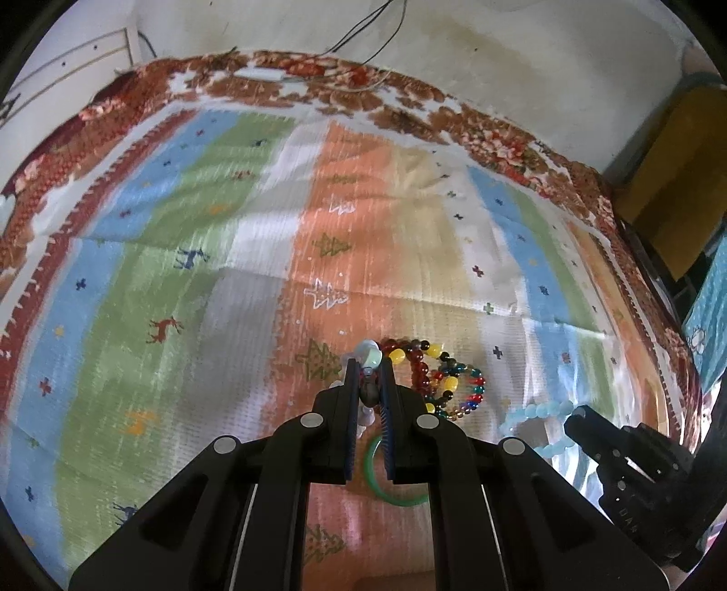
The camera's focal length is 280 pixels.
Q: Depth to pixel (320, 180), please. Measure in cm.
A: 36.4 cm
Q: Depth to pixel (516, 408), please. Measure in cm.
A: 25.5 cm
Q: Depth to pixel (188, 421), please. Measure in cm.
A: 16.1 cm
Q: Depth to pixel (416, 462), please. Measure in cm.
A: 6.6 cm
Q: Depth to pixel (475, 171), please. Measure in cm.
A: 56.0 cm
